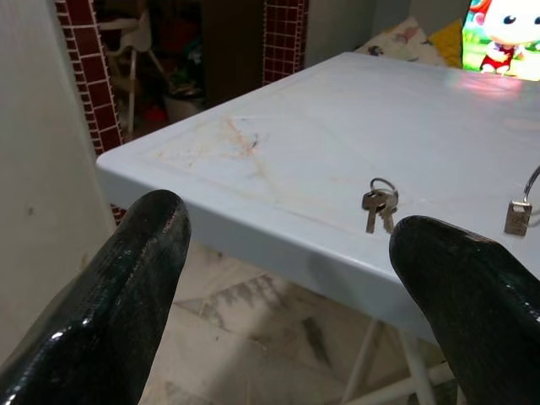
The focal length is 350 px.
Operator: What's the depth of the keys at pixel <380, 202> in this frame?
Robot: 28.4 centimetres
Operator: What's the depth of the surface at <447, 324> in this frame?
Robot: 7.8 centimetres
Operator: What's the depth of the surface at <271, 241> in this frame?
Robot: 25.9 centimetres
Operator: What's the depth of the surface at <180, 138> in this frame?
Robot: 39.2 centimetres
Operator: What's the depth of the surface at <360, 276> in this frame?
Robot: 23.0 centimetres
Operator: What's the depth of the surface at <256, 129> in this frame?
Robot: 42.3 centimetres
